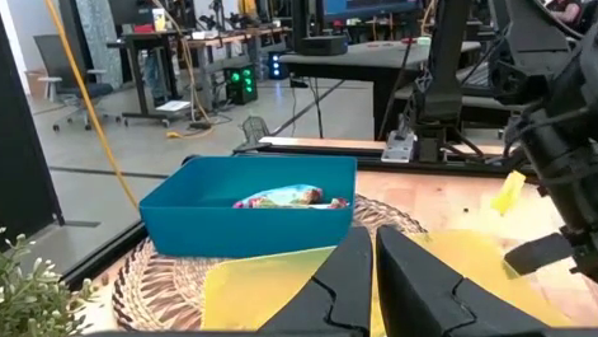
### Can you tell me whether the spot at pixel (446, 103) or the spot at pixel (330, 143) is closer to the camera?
the spot at pixel (446, 103)

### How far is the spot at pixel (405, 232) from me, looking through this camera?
52.7 centimetres

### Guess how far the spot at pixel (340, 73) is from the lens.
120.8 centimetres

